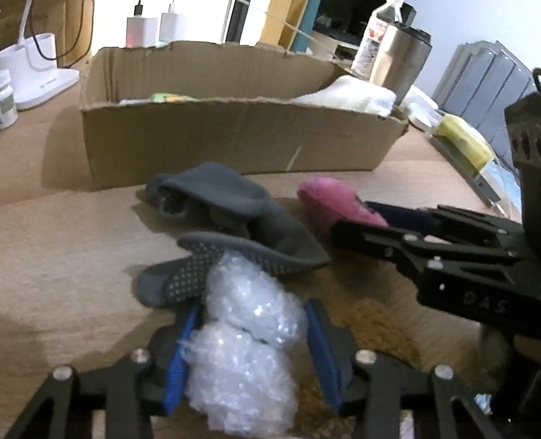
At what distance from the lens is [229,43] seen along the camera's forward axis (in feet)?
0.71

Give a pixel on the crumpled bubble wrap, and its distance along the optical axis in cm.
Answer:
(247, 350), 9.0 cm

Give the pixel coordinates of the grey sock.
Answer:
(226, 235)

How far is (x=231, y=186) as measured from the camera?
14.2 cm

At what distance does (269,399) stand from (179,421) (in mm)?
47

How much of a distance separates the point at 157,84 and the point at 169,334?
0.23 metres

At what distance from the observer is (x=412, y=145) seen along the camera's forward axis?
1.165ft

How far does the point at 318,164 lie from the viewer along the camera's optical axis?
219 mm

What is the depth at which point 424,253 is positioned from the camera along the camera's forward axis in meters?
0.11

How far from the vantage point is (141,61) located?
19.3cm

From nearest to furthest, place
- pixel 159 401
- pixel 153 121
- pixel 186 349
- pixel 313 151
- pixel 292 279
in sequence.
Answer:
pixel 159 401 < pixel 186 349 < pixel 153 121 < pixel 292 279 < pixel 313 151

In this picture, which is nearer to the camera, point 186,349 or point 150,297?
point 186,349

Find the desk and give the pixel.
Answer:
(31,261)

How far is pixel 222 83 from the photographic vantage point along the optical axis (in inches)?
9.68

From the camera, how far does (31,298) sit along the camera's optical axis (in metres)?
0.10

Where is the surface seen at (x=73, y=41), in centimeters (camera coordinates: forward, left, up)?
(28.1, 31.0, 30.4)

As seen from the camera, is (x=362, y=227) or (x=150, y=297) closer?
(x=150, y=297)

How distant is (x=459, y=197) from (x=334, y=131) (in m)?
0.24

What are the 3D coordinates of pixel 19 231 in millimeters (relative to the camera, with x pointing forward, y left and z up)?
(116, 159, -4)

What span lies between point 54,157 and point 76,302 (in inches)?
5.26
